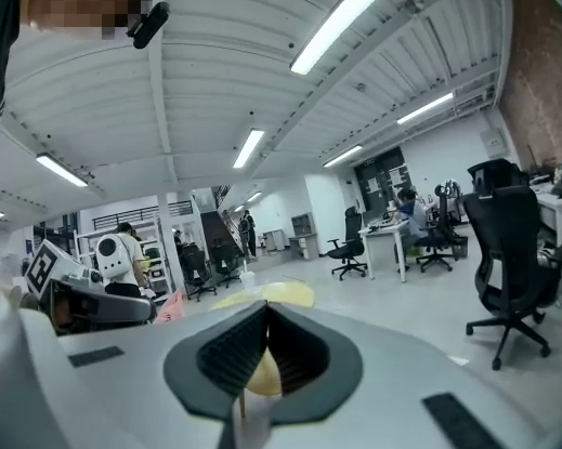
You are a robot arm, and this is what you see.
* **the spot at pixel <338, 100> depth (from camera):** 7.2 feet
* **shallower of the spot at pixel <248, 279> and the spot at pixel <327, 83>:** the spot at pixel <248, 279>
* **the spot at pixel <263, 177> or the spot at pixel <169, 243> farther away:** the spot at pixel <263, 177>
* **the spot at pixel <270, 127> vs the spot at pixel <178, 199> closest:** the spot at pixel <270, 127>
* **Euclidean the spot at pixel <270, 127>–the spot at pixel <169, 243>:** 10.6 feet
